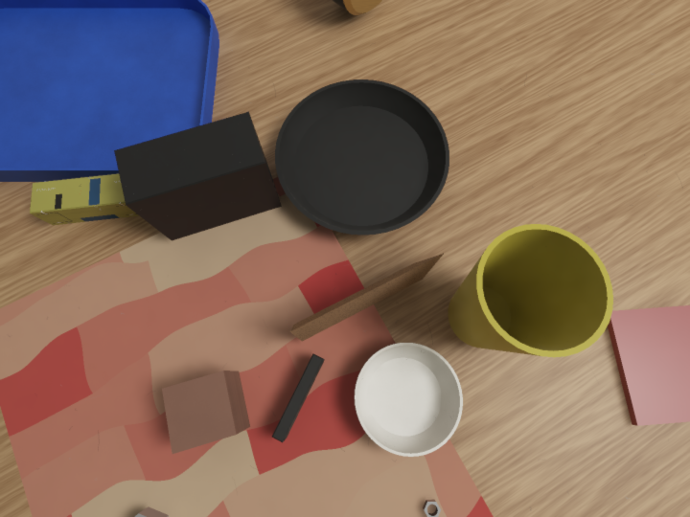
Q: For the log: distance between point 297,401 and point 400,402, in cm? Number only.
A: 7.2
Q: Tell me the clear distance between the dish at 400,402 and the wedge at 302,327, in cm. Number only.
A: 3.2
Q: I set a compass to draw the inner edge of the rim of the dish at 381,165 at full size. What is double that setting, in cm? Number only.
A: 13.0
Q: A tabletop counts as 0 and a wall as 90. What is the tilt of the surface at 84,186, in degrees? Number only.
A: 0
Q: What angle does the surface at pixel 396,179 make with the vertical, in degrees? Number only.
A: 90
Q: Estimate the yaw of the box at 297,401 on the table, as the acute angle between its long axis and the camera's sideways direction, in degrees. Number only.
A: 64
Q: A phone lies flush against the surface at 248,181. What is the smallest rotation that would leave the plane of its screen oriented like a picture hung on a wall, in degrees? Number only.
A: 0
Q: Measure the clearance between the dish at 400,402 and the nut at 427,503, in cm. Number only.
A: 3.4
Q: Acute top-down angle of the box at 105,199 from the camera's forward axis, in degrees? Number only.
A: 82
